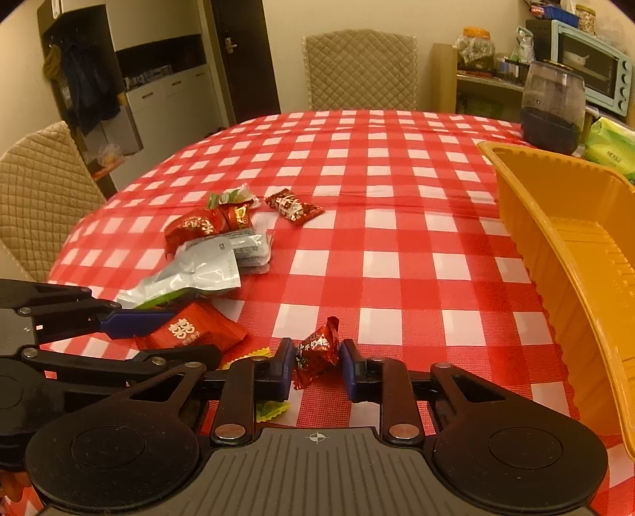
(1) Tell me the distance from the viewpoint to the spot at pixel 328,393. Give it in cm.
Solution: ~15.4 cm
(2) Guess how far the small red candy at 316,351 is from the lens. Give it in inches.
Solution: ~5.7 in
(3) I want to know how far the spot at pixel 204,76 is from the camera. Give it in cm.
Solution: ~231.0 cm
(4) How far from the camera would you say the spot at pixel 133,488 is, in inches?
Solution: ~1.3 in
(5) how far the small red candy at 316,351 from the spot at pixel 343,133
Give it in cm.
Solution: ~38.6 cm
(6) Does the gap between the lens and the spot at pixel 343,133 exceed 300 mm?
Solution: Yes
